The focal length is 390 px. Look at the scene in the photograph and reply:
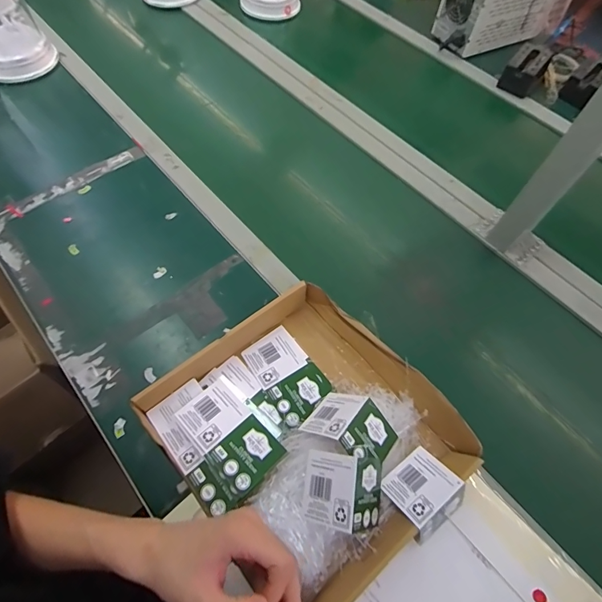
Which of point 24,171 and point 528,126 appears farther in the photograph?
point 528,126

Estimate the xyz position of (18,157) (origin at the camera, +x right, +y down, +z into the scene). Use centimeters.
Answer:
(-52.3, -26.6, 71.9)

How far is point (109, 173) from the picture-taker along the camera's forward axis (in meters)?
0.71

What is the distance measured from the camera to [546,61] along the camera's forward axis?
0.86 metres

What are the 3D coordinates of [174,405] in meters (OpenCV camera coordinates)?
(-0.159, 0.130, 0.486)

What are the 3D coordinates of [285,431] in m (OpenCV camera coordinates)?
(-0.020, 0.162, 0.485)

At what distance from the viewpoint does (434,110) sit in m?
1.04

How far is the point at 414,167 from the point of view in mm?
757

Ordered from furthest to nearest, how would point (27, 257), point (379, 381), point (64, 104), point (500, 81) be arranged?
point (500, 81)
point (64, 104)
point (27, 257)
point (379, 381)

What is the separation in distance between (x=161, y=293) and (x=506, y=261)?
56.6 centimetres

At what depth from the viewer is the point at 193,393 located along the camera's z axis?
19.60 inches

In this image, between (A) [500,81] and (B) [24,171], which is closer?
(B) [24,171]

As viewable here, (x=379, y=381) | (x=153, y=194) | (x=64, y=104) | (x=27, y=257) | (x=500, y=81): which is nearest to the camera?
(x=379, y=381)

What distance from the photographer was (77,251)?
0.62m

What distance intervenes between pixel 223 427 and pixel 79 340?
250mm

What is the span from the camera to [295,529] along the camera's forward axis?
0.41 metres

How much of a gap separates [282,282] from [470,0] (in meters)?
0.81

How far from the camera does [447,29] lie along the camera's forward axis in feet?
3.15

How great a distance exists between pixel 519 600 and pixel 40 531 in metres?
0.48

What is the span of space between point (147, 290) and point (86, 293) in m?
0.09

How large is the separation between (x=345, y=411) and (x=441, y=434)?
12.9 centimetres

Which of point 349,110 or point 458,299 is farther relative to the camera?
point 349,110

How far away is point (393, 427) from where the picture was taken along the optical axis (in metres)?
0.47
